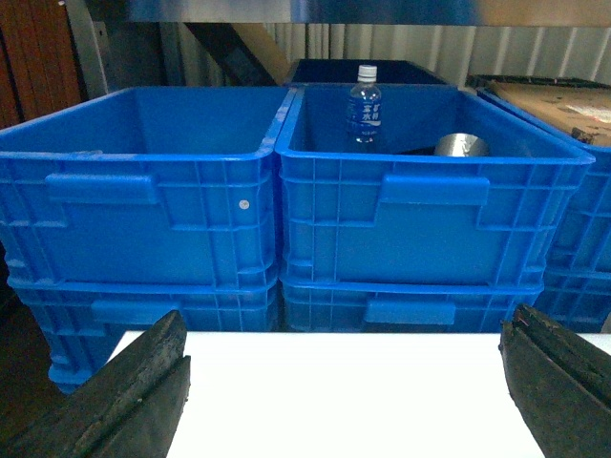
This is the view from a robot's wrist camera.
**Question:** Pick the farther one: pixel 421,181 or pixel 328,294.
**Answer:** Pixel 328,294.

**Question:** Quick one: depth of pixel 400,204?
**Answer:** 15.5 in.

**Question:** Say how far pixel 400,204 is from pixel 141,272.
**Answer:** 11.5 in.

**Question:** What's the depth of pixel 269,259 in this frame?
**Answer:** 17.2 in.

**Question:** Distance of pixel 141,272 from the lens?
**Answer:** 16.9 in.

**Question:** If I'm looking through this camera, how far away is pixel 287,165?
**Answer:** 14.9 in.

